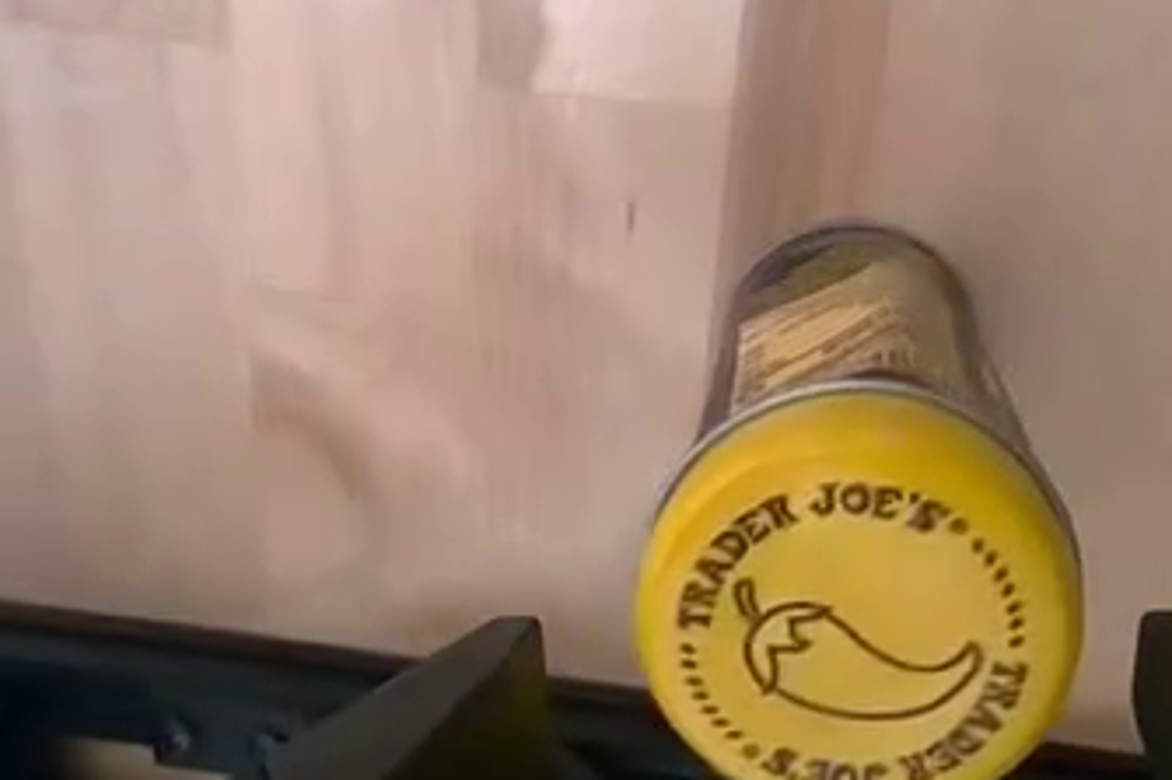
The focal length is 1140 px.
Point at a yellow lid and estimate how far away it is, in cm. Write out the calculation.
Pixel: (862, 578)
Endpoints: (667, 508), (1061, 705)
Size in the image = sqrt((1061 - 667)^2 + (705 - 508)^2) = 441 px
Physical size ≈ 4.7 cm
Depth = focal length * physical size / size in the image = 1140 * 4.7 / 441 = 12.1 cm
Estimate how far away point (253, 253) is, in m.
0.22
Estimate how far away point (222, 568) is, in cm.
25.3
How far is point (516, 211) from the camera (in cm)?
21.5
